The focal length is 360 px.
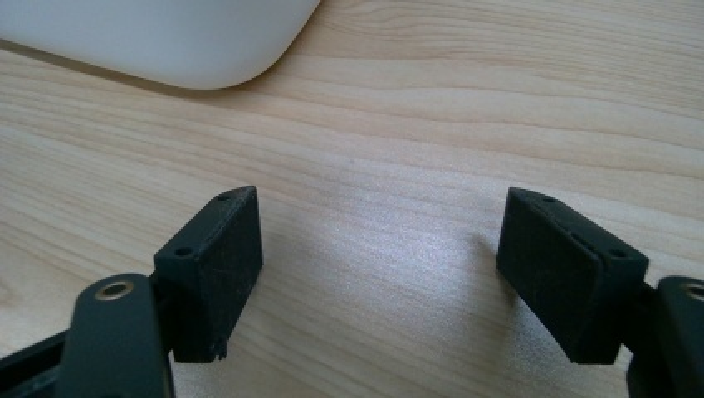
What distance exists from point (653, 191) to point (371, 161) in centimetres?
9.3

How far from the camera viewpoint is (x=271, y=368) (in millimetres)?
91

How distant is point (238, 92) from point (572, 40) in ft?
0.46

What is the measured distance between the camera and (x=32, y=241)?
0.11m

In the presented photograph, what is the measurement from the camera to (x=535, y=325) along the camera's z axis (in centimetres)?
9.6

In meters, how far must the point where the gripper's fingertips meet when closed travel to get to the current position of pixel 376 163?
0.02

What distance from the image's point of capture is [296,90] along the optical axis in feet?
0.45

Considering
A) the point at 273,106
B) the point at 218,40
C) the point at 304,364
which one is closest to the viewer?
the point at 304,364

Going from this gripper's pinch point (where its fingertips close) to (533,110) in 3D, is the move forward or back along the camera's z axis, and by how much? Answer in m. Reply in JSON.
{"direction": "forward", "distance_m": 0.021}

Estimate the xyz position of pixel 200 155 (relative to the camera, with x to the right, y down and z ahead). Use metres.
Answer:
(-0.051, -0.015, 0.122)

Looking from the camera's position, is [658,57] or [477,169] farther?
[658,57]

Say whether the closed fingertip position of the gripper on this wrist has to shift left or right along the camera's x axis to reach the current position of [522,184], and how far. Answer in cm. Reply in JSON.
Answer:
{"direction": "right", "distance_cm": 4.7}

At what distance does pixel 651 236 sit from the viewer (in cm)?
10.9

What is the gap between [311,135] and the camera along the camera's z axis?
0.416ft

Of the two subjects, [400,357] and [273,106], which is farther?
[273,106]

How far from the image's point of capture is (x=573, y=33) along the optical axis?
0.15 metres

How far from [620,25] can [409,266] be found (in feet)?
0.49

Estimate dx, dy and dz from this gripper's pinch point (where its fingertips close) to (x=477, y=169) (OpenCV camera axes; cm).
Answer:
(3.3, -1.6, 0.8)

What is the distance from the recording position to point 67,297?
0.10 metres

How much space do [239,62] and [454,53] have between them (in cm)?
8.5

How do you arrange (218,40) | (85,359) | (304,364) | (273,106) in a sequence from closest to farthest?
(85,359) → (304,364) → (218,40) → (273,106)

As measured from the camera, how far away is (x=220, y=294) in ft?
0.21

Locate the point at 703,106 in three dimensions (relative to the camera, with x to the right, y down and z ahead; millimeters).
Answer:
(132, -35, 135)

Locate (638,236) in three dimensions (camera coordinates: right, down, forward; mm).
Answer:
(88, 11, 109)

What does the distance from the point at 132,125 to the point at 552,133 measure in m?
0.15

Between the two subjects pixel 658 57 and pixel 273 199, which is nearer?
pixel 273 199

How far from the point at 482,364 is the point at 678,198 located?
3.43 inches
